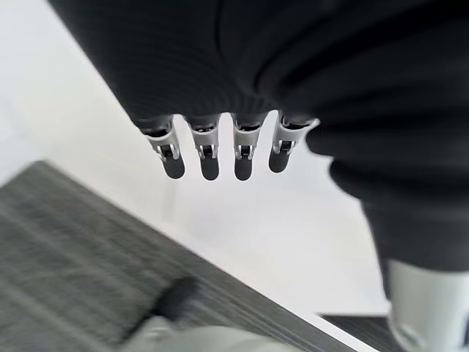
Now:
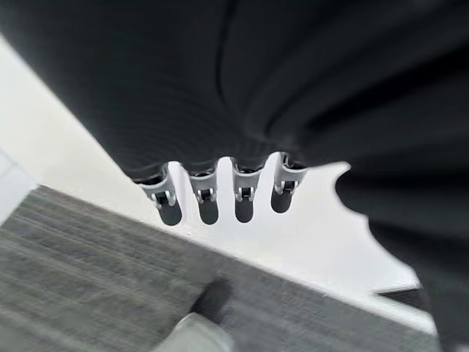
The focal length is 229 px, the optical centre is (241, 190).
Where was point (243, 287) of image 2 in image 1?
[209, 289]
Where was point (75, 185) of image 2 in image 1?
[74, 166]
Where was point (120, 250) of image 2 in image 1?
[104, 234]
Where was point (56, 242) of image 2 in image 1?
[45, 215]
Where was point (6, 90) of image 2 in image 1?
[32, 73]
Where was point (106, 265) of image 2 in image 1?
[87, 245]
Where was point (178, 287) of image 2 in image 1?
[149, 278]
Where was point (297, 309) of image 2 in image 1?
[253, 318]
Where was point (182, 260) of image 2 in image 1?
[158, 254]
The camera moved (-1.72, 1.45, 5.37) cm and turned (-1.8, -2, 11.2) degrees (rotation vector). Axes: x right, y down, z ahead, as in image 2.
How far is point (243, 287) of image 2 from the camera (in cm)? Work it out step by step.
Same point in image 1: (209, 289)
Lens distortion: small
Without the rotation = (209, 289) rotated by (1.8, 2, -11.2) degrees = (236, 284)
Parallax in x = 236 - 243 = -7 px, too small to triangulate
Depth ~ 53.3 cm
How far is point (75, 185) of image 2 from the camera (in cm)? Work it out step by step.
Same point in image 1: (74, 166)
Lens distortion: small
Without the rotation = (74, 166) rotated by (1.8, 2, -11.2) degrees = (84, 191)
Parallax in x = 84 - 75 = 9 px, too small to triangulate
Depth ~ 55.0 cm
